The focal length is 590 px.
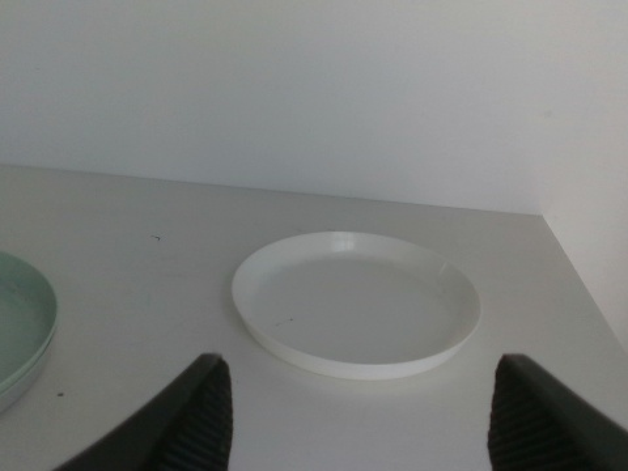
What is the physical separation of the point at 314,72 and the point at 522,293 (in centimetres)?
29.7

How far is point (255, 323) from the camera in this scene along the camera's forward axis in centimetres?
40.0

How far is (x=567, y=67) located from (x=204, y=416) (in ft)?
1.896

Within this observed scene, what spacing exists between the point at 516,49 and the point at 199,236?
0.352 m

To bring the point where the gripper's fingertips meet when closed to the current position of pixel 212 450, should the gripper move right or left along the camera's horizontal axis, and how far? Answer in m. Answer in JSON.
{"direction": "left", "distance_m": 0.027}

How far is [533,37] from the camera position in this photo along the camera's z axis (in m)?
0.564

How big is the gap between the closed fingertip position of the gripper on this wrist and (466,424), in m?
0.252

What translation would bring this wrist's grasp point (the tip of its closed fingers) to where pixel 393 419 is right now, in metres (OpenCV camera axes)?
(0.037, 0.075, 0.227)

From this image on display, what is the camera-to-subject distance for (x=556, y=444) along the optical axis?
3.48 inches

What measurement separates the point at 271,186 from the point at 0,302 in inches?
12.33

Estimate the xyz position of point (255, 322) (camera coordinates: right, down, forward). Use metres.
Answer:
(-0.042, 0.063, 0.426)

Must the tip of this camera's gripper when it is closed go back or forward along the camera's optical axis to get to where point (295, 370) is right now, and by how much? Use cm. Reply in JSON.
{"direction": "forward", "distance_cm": 26.2}

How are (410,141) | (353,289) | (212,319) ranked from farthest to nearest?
(410,141), (353,289), (212,319)

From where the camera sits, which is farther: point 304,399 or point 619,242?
point 619,242

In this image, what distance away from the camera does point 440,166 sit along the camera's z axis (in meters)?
0.633

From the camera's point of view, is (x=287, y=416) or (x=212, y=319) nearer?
(x=287, y=416)

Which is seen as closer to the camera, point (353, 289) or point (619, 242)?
point (353, 289)

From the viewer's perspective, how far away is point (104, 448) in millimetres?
80

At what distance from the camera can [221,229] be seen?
0.566 meters

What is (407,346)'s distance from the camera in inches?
16.20

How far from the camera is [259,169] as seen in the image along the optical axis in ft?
2.157

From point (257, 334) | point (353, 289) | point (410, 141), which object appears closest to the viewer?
point (257, 334)

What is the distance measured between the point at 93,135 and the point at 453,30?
39.8 cm

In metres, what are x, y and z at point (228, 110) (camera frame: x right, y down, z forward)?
(-0.091, -0.133, 0.631)

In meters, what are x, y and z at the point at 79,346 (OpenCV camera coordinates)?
(-0.154, 0.072, 0.392)

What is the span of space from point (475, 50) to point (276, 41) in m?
0.195

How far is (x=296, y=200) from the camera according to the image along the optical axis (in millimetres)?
644
